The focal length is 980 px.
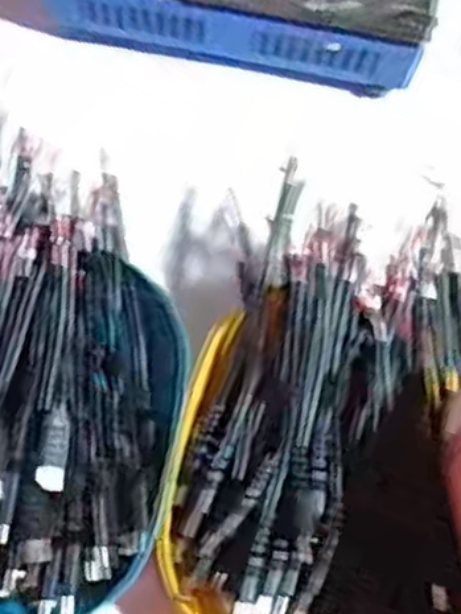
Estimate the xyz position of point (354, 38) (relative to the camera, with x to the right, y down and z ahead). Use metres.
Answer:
(0.048, -0.104, 0.396)

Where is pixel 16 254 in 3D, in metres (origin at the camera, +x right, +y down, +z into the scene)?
(-0.077, -0.019, 0.351)

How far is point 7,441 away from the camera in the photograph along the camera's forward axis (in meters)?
0.332

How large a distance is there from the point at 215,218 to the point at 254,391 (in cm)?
8.9

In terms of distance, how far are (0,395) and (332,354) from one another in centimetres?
11.7

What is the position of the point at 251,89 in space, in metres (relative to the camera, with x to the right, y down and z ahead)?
(0.009, -0.097, 0.449)

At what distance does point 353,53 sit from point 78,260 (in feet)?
0.457

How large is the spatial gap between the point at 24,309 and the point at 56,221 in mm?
35

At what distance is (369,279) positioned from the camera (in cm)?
35.7

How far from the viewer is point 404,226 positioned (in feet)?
1.184

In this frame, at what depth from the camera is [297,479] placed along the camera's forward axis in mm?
325

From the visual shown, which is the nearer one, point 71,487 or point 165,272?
point 71,487

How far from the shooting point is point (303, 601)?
0.319 metres

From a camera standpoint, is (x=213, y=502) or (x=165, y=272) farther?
(x=165, y=272)

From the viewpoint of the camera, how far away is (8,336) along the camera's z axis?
0.345 m

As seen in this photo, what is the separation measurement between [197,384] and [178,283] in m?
0.056

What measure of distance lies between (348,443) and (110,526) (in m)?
0.087

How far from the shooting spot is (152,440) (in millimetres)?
350

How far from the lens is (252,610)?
0.314 meters

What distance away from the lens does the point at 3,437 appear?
13.09 inches
